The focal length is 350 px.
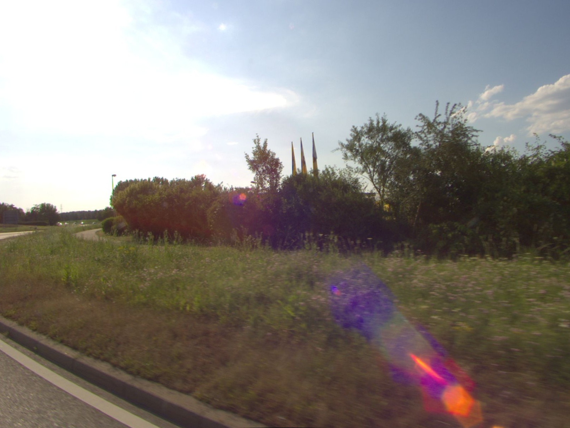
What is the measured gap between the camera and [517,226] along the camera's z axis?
1017 cm

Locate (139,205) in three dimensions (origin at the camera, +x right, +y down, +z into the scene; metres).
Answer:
(-9.29, -0.52, 22.19)

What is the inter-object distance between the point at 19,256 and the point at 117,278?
679 cm

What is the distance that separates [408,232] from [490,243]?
262 centimetres

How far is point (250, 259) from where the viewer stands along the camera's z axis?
787 centimetres

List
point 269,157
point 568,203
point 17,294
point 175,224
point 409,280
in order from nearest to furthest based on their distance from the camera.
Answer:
point 409,280
point 17,294
point 568,203
point 269,157
point 175,224

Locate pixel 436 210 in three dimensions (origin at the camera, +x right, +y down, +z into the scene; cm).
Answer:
(580, -14, 1349)

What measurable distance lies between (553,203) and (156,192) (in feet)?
75.1

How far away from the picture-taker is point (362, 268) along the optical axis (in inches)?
238

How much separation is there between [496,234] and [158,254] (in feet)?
33.0

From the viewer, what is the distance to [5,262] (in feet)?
33.0

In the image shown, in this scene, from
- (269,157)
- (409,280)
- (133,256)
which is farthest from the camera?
(269,157)

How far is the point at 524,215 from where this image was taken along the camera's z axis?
1012 cm

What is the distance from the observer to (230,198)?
1590 cm

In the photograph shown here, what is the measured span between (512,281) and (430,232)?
7.37 m

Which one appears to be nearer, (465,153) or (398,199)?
(465,153)

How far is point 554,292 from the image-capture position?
438 centimetres

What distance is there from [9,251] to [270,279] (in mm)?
11877

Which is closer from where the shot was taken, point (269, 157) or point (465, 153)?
point (465, 153)

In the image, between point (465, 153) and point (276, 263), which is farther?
point (465, 153)

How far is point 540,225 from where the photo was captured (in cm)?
998

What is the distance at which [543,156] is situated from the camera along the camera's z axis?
1280cm

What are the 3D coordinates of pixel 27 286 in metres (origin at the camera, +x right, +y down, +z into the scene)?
(-4.88, 1.32, 6.56)
